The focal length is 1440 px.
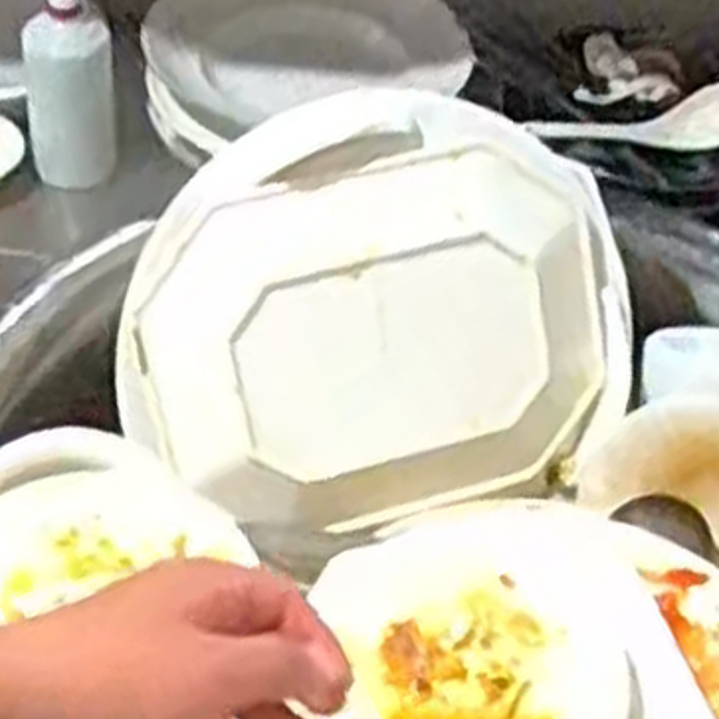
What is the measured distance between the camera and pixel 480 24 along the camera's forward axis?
146.3 cm

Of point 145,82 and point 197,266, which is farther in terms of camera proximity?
point 145,82

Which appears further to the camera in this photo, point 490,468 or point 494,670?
point 490,468

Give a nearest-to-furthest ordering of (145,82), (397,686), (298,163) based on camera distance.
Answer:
(397,686), (298,163), (145,82)

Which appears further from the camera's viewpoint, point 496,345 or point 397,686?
point 496,345

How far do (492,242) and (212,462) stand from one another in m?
0.188

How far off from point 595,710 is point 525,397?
19.5 cm

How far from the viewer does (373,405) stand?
77.5cm

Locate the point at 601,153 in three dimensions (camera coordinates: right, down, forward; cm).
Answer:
(21.9, -18.6, 133.1)

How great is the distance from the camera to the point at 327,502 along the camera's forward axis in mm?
788

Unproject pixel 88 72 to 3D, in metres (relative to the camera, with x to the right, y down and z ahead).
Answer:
(-0.243, -0.255, 1.310)

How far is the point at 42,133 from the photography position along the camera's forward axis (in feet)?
4.346

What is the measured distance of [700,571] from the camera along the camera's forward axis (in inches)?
30.01

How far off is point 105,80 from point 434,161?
62.9 centimetres

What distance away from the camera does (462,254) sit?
0.766 meters

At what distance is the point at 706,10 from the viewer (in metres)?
1.471

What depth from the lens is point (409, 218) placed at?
2.487 feet

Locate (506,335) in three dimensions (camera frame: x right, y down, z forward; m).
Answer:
(0.079, -0.013, 0.783)

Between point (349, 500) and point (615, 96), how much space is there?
0.685 metres

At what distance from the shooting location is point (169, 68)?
1.315 m

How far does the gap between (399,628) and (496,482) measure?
14.8 cm

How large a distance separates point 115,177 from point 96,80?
0.096 metres

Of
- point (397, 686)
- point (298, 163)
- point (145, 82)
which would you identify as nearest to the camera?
point (397, 686)
